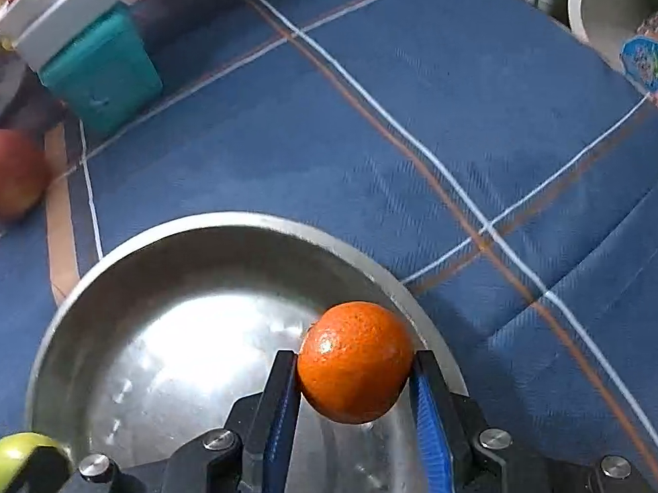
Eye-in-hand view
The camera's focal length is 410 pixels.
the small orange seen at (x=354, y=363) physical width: 0.029 meters
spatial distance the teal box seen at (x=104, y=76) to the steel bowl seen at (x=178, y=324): 0.192 meters
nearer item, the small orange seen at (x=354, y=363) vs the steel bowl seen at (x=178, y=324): the small orange
